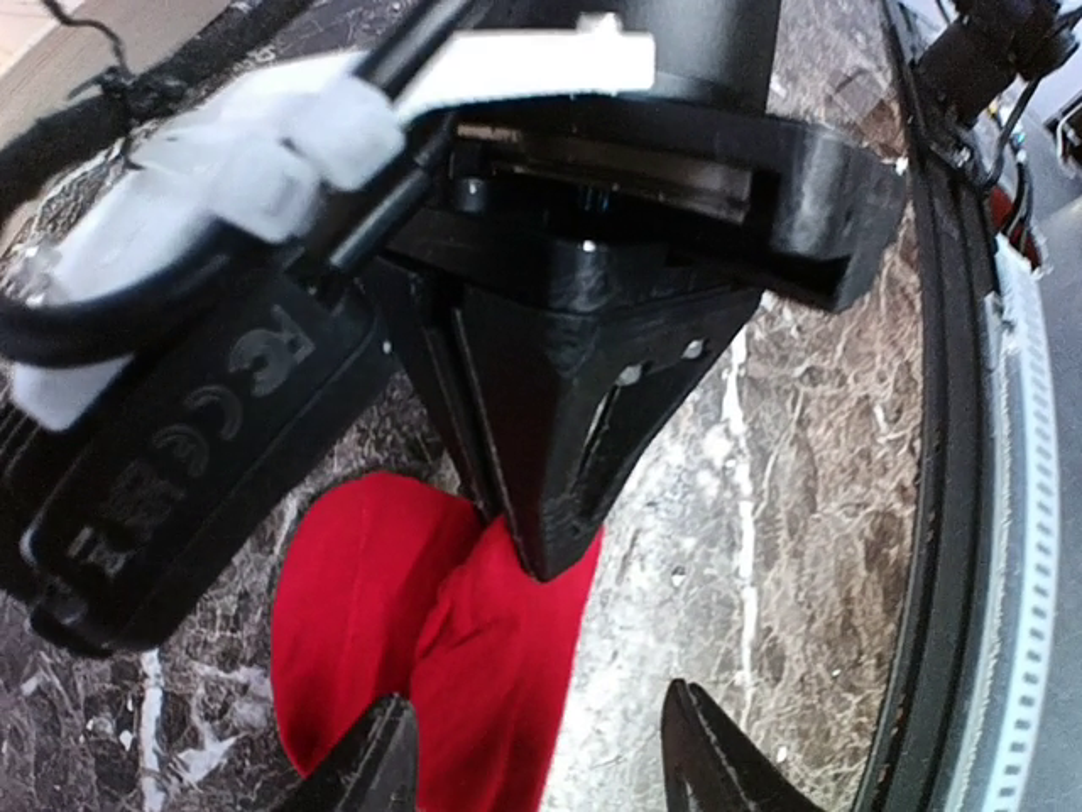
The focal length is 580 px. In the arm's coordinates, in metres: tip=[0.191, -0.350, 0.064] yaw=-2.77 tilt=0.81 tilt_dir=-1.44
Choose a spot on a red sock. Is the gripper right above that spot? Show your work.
Red sock: pixel (411, 604)
Spot straight below the gripper: (505, 692)
Error right in the picture: about -0.019 m
Error up in the picture: about 0.019 m
Picture right, in the arm's axes = (cos(yaw), sin(yaw)) = (cos(-2.77), sin(-2.77)) = (-0.932, -0.363)
Picture up, in the arm's axes = (-sin(yaw), cos(yaw)) = (0.363, -0.932)
Move = error right * picture right + error up * picture up = -0.019 * (-0.932, -0.363) + 0.019 * (0.363, -0.932) = (0.025, -0.011) m
Goal = tip + move = (0.191, -0.350) + (0.025, -0.011) = (0.216, -0.361) m
Length of the move = sqrt(0.025^2 + (-0.011)^2) = 0.027 m
Lined up (within 0.02 m)? 0.027 >= 0.02, so no
